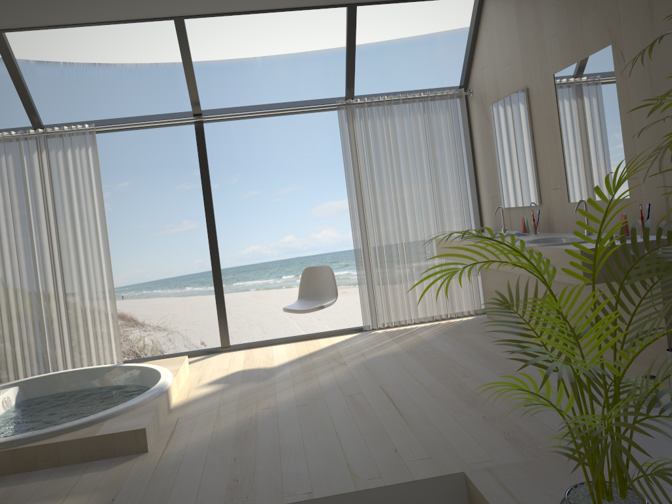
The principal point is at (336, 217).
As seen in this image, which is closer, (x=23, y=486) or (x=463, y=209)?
(x=23, y=486)

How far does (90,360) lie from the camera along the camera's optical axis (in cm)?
490

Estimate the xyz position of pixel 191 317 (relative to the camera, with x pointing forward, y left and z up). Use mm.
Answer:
(14965, 3711, -2580)

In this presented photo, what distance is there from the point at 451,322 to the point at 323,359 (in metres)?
1.41

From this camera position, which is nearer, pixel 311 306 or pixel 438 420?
pixel 438 420

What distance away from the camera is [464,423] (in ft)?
9.29

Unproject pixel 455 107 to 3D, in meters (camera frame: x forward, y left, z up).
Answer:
(5.33, -1.09, 1.01)

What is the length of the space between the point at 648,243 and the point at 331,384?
2.52 metres

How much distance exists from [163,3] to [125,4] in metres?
0.26

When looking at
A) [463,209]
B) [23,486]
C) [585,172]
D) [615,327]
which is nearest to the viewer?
[615,327]

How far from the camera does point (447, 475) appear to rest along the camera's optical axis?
232cm

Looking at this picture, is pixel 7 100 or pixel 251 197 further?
pixel 251 197

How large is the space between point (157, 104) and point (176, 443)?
516 inches

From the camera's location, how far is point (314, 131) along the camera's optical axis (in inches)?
610

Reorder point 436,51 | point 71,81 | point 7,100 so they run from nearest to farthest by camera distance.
point 7,100 → point 71,81 → point 436,51

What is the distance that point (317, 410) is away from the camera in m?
3.28

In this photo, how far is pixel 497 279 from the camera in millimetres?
4904

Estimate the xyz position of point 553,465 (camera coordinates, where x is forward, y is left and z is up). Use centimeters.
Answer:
(229, -86, -98)

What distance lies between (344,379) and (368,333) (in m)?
1.41

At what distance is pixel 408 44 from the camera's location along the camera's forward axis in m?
15.3

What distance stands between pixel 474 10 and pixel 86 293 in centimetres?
407

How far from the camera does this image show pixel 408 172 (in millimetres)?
5253

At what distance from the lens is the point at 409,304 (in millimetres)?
5223
